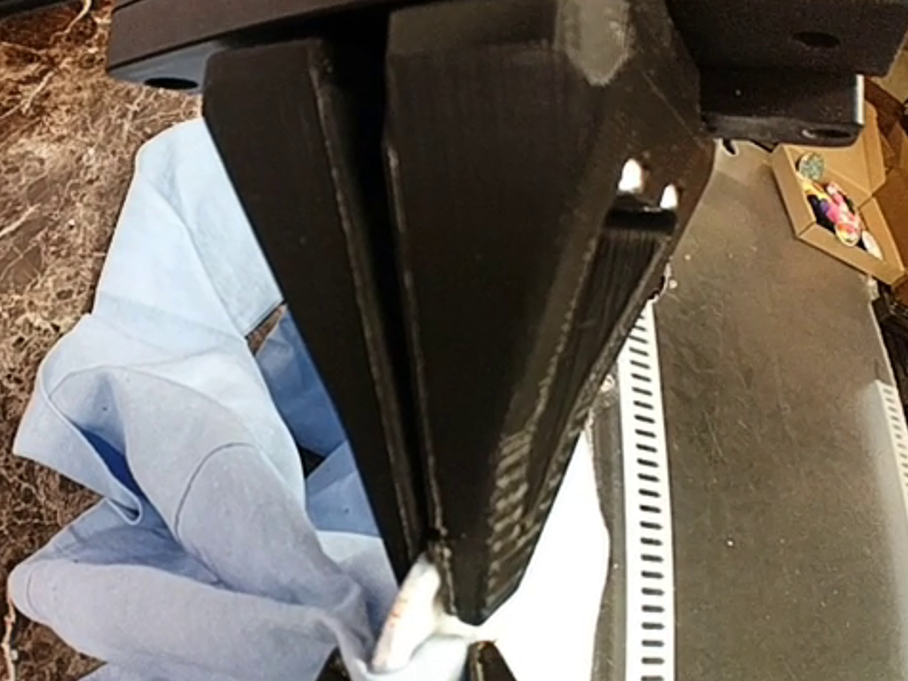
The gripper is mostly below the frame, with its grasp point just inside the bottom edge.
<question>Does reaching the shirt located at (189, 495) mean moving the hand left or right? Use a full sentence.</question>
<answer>To bring the tool in line with the shirt located at (189, 495), nudge it left.</answer>
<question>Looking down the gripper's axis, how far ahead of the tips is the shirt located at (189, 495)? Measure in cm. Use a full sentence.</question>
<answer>The approach depth from the fingertips to the shirt located at (189, 495) is about 5.0cm.</answer>
